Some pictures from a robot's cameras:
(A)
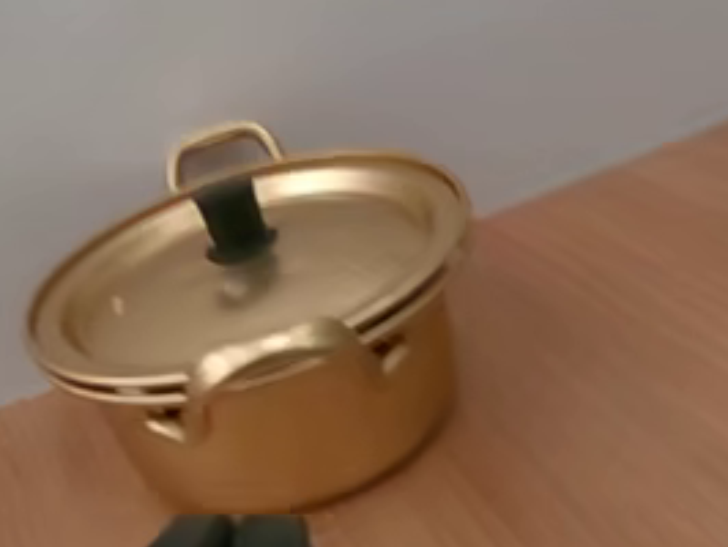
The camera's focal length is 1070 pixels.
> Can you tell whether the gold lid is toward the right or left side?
Left
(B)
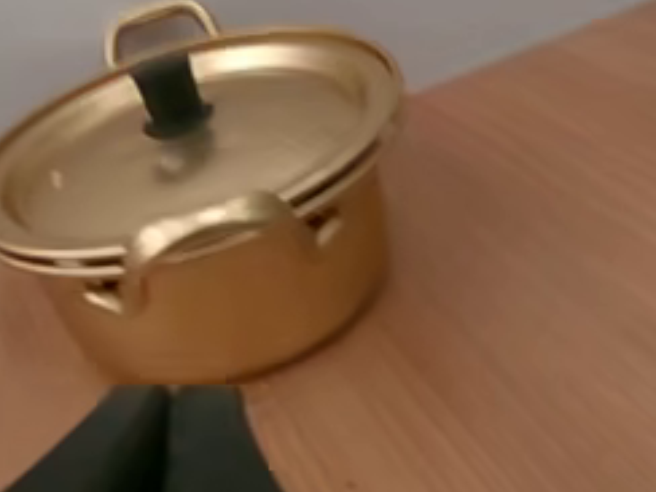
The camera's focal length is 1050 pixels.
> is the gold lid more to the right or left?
Left
